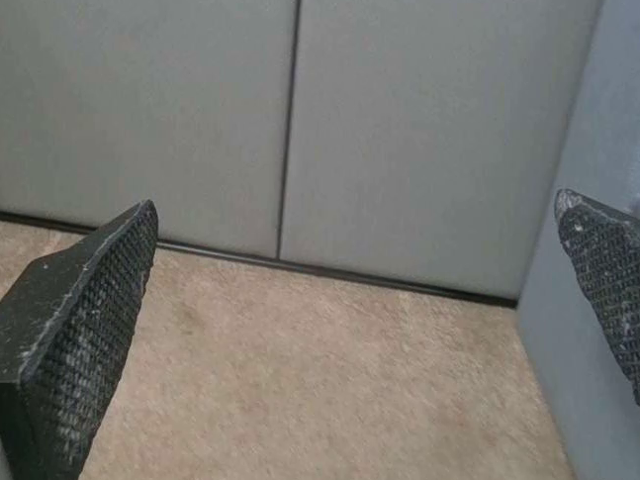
<question>Quick one: depth of the spot at pixel x=69, y=203?
A: 1358mm
B: 800mm
C: 277mm
D: 471mm</question>
<answer>B</answer>
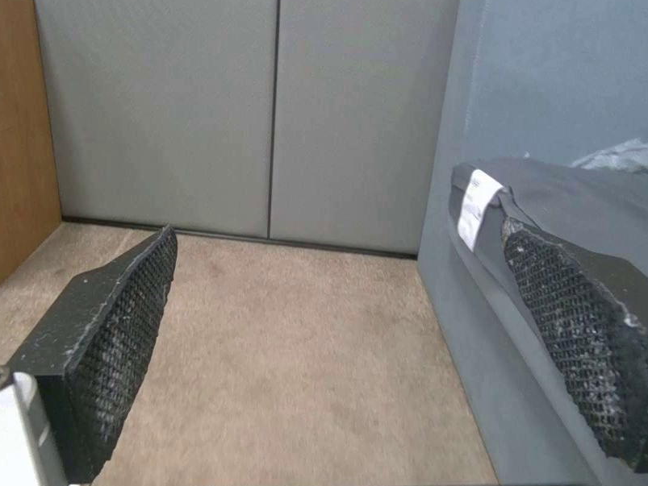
<question>Quick one: depth of the spot at pixel x=245, y=462?
A: 1259mm
B: 582mm</question>
<answer>B</answer>
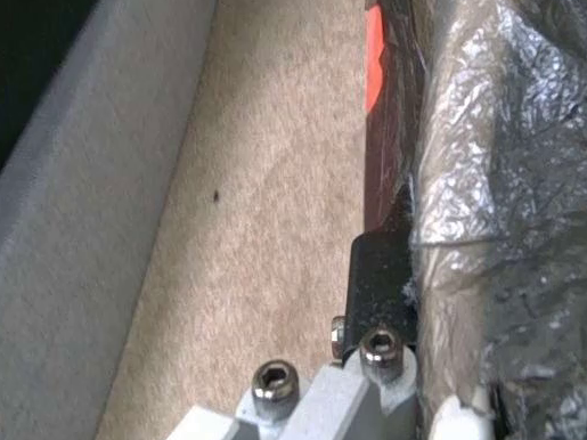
<question>Quick one: depth of the spot at pixel x=171, y=220?
A: 474mm
B: 724mm</question>
<answer>B</answer>
